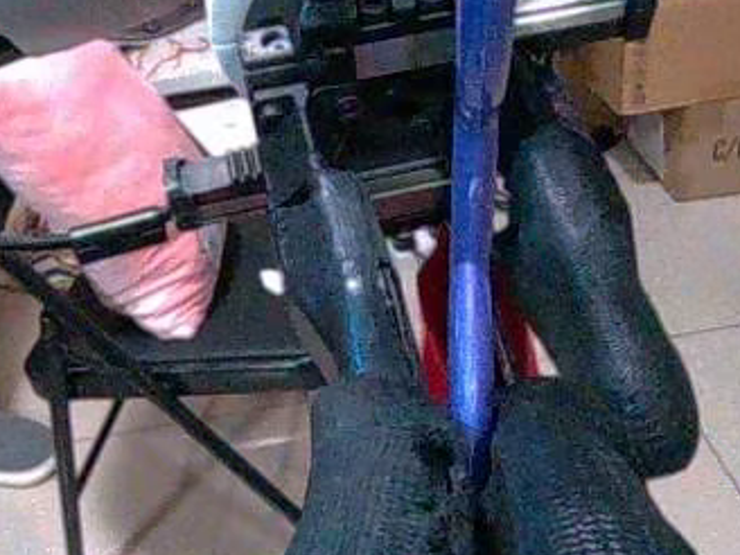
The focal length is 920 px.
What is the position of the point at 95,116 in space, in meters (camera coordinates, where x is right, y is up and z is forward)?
(-0.251, 0.147, 0.839)

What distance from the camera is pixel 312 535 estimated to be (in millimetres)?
66

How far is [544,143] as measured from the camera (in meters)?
0.154

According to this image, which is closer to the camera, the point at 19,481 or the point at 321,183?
the point at 321,183

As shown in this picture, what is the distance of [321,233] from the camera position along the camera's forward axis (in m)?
0.144

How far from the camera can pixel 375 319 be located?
0.422ft

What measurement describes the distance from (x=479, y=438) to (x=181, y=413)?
33.50 inches

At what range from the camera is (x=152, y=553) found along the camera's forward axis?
1.082 m

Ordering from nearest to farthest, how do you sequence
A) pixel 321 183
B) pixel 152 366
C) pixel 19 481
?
pixel 321 183 < pixel 152 366 < pixel 19 481

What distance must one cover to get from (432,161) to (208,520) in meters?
1.018

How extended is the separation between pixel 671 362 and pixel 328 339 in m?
0.050

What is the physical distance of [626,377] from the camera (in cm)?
12.6

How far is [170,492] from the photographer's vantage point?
115.4cm

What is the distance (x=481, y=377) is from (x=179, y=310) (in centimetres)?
83.5

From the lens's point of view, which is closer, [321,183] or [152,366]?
[321,183]

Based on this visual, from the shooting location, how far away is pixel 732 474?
1039mm

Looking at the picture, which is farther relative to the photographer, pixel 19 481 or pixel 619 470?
pixel 19 481

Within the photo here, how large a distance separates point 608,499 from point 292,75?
11.7 centimetres

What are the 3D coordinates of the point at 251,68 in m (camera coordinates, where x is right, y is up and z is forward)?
(-0.022, 0.038, 0.169)

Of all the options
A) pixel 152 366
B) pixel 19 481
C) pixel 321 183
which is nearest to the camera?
pixel 321 183

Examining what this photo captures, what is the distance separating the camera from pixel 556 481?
0.235 ft

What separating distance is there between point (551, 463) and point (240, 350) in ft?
2.731

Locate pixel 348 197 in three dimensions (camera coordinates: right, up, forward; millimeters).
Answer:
(-4, 13, 150)
